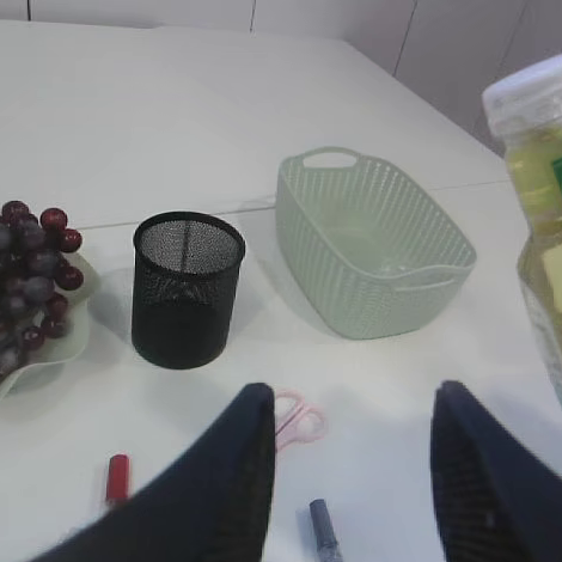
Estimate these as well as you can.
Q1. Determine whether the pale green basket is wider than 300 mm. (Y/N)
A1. N

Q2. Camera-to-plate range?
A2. 412 mm

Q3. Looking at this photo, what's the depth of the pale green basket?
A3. 694 mm

